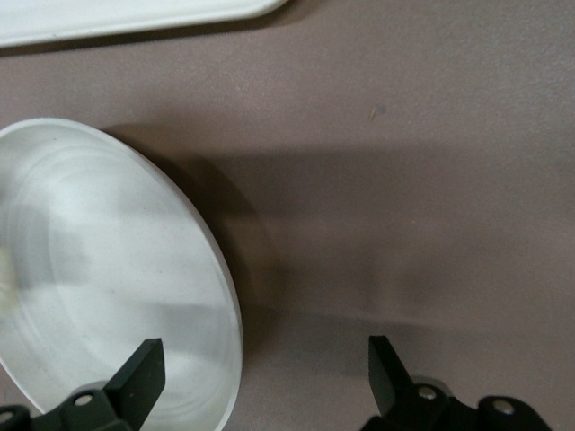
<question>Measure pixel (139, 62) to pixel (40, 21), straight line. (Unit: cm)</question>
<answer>5.5 centimetres</answer>
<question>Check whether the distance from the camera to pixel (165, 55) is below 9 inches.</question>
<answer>Yes</answer>
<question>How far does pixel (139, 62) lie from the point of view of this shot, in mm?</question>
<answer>165 millimetres</answer>
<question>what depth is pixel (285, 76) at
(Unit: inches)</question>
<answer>5.6 inches</answer>
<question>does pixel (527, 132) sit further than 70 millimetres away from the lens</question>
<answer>Yes</answer>
